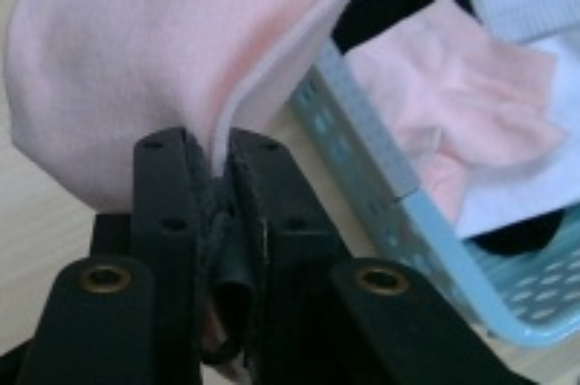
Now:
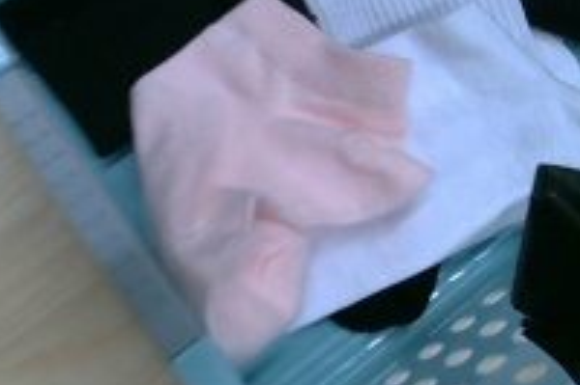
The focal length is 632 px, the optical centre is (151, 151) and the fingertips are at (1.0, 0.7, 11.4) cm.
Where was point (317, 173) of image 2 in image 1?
[477, 128]
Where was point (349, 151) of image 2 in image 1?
[504, 115]
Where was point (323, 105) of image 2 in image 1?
[485, 82]
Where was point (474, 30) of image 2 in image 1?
out of view
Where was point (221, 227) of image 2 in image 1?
[416, 145]
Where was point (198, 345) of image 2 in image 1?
[420, 194]
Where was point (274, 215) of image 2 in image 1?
[447, 148]
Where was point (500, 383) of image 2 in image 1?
out of view
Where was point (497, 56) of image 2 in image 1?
out of view
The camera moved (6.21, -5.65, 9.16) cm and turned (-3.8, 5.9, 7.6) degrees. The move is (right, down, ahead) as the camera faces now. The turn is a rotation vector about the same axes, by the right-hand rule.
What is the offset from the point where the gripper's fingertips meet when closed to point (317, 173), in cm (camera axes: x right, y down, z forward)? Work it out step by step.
In image 1: (477, 128)
Lens distortion: small
Corrected for the turn = (477, 128) rotated by (3.8, -5.9, -7.6) degrees = (392, 51)
Shift in y = 51 - 173 = -122 px
Pixels from centre = 51 - 151 = -100 px
Depth = (focal length * move down - pixels from centre * move ahead) / shift = (632 * (-5.65) - (-100) * 9.16) / (-122) = (-3570.8 - (-916)) / (-122) = -2654.8 / (-122) = 21.8 cm
Right of the camera = (x - centre x) * depth / focal length = (317 - 151) * 21.8 / 632 = 5.7 cm
Down from the camera = (y - centre y) * depth / focal length = (173 - 151) * 21.8 / 632 = 0.8 cm
From the fingertips = (right, down, depth) - fingertips = (5.7, 0.8, 21.8) - (1.0, 0.7, 11.4) = (4.7, 0.1, 10.4) cm
Between the fingers? no
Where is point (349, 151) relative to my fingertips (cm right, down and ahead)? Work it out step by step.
In image 1: (504, 115)
Lens distortion: small
Corrected for the turn = (504, 115) rotated by (3.8, -5.9, -7.6) degrees = (416, 35)
Shift in y = 35 - 151 = -116 px
Pixels from centre = 35 - 151 = -116 px
Depth = (focal length * move down - pixels from centre * move ahead) / shift = (632 * (-5.65) - (-116) * 9.16) / (-116) = (-3570.8 - (-1062.56)) / (-116) = -2508.24 / (-116) = 21.6 cm
Right of the camera = (x - centre x) * depth / focal length = (349 - 151) * 21.6 / 632 = 6.8 cm
Down from the camera = (y - centre y) * depth / focal length = (151 - 151) * 21.6 / 632 = 0.0 cm
From the fingertips = (right, down, depth) - fingertips = (6.8, 0.0, 21.6) - (1.0, 0.7, 11.4) = (5.8, -0.7, 10.2) cm
Between the fingers? no
